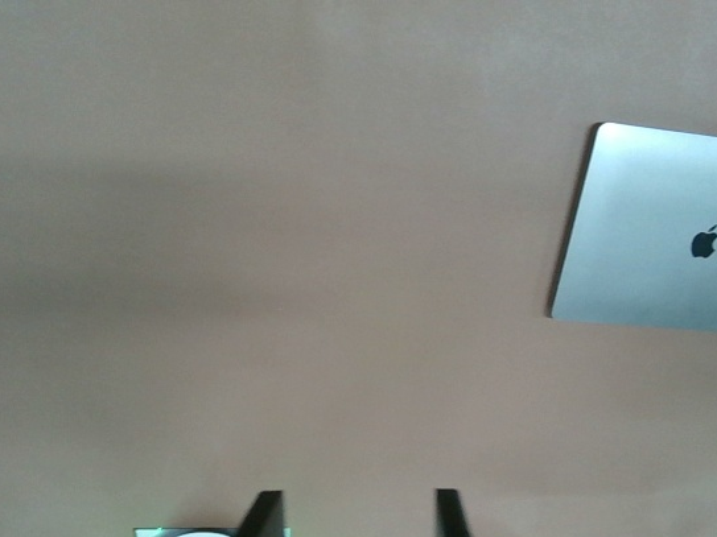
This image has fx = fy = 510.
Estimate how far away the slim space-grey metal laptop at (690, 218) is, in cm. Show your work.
Physical size: about 21.3 cm
Endpoints: (676, 326), (702, 135)
Apparent size = sqrt((702 - 676)^2 + (326 - 135)^2) = 193 px
Depth = focal length * physical size / apparent size = 510 * 21.3 / 193 = 56.3 cm
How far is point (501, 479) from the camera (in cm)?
67.6
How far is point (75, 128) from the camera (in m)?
0.453
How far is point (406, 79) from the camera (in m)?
0.466
